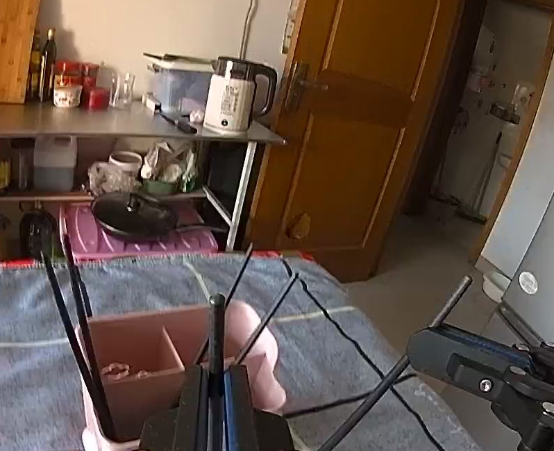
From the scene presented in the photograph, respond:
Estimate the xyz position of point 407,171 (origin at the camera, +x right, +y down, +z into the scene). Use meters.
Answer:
(0.629, -0.264, 1.973)

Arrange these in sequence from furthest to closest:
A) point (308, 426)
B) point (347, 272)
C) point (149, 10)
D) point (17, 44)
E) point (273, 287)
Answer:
point (347, 272) → point (149, 10) → point (17, 44) → point (273, 287) → point (308, 426)

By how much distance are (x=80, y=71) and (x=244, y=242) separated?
0.918 m

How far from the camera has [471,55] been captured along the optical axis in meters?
2.980

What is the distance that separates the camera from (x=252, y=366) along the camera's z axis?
1.111ft

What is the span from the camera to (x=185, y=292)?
0.577 metres

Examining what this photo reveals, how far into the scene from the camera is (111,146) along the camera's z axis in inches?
62.46

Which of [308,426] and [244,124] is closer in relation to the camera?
[308,426]

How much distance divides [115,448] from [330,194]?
1628 mm

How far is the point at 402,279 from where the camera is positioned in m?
2.363

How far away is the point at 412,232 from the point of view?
10.097 feet

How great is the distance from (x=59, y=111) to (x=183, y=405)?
54.93 inches

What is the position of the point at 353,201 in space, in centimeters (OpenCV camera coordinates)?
(34.1, -10.8, 189.4)

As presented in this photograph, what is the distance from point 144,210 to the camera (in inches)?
55.59

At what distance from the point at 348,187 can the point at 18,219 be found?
54.07 inches

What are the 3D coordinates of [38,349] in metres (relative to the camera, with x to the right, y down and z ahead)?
(-0.263, 0.135, 0.407)

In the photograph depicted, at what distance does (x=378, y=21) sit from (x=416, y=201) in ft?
7.052

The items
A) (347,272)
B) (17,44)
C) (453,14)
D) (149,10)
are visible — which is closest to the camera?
(17,44)

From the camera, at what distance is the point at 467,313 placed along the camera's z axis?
2.240 meters

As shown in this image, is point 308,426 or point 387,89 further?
point 387,89

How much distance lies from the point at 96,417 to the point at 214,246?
125.8 centimetres

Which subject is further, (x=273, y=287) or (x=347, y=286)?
(x=347, y=286)

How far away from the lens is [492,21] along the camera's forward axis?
297.8cm
